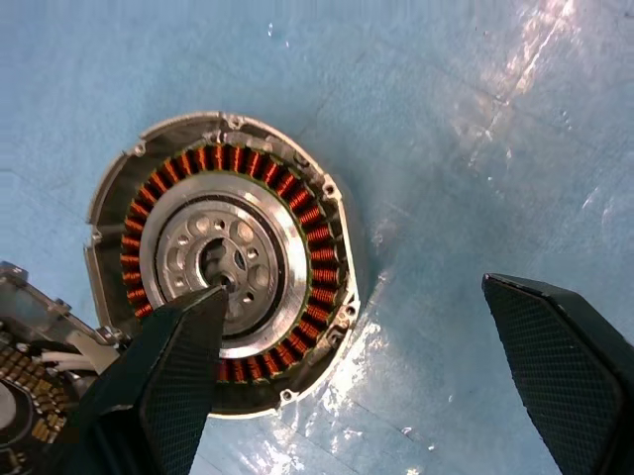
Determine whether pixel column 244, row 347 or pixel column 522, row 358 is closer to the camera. Pixel column 522, row 358
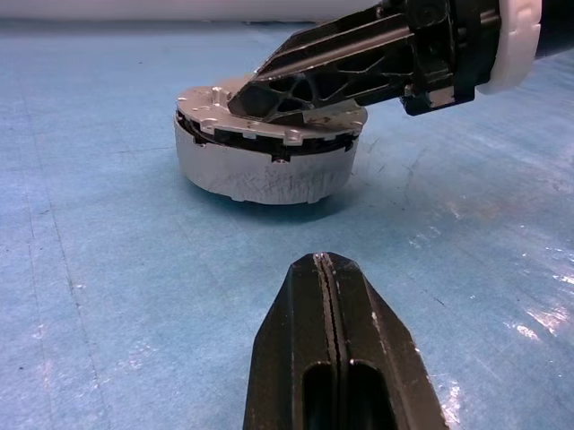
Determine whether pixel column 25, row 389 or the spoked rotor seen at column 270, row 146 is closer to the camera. Pixel column 25, row 389
